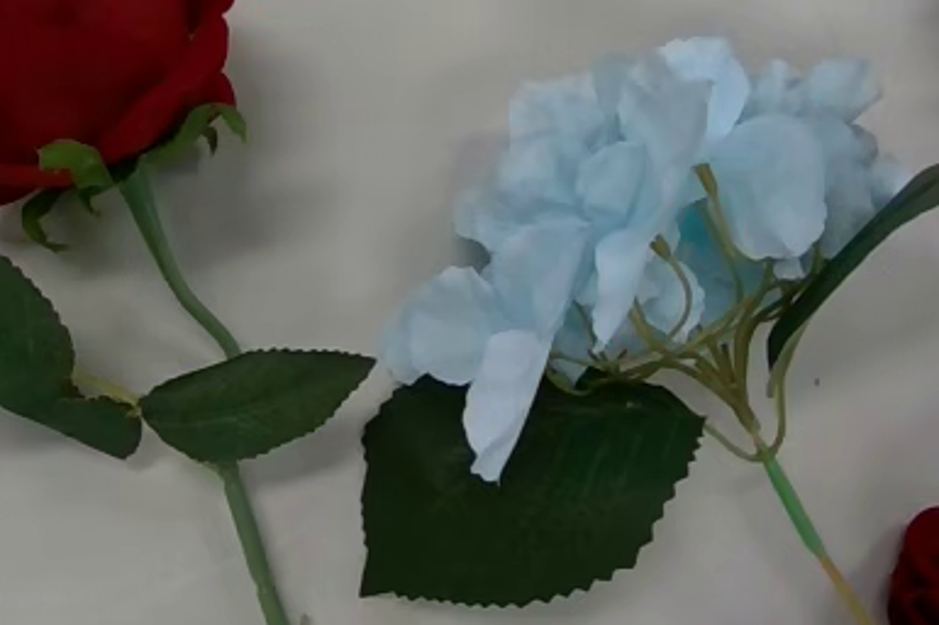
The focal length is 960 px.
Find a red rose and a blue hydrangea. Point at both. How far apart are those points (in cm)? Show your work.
Red rose: pixel (113, 32), depth ≈ 21.7 cm
Blue hydrangea: pixel (593, 208), depth ≈ 23.2 cm
Difference across the image ≈ 11.9 cm
Depth difference = 23.2 - 21.7 = 1.5 cm
Distance = √(difference across the image² + depth difference²) = √(11.9² + 1.5²) = 12.0 cm
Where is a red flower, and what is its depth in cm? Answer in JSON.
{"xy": [935, 582], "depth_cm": 28.2}
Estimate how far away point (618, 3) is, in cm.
33.1
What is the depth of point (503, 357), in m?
0.226
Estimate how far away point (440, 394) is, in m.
0.275
